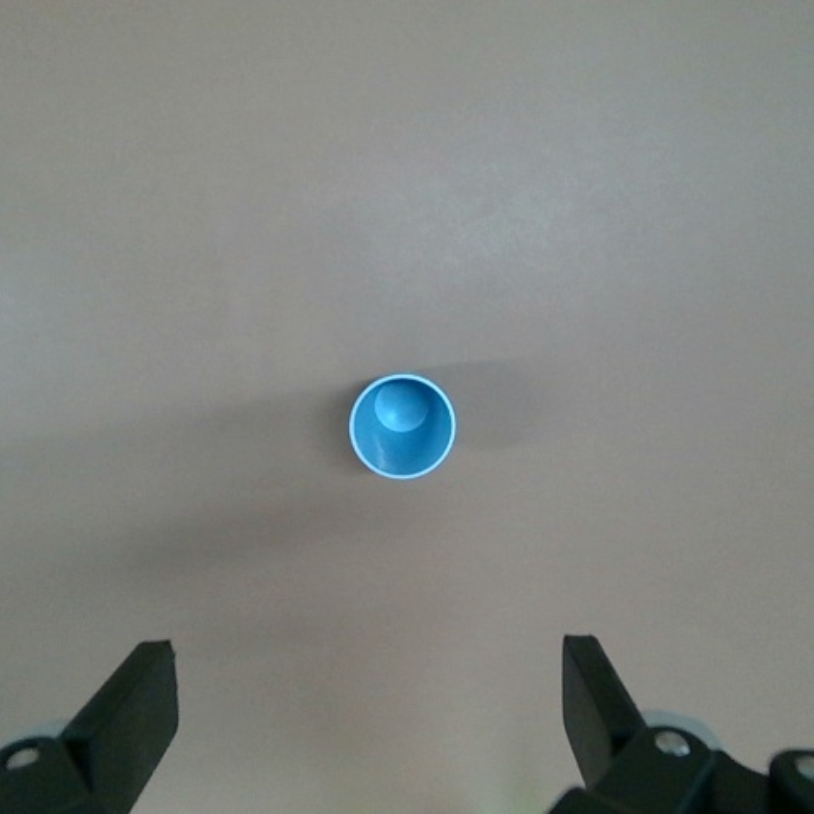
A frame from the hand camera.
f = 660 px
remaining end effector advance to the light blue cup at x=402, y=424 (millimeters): 417
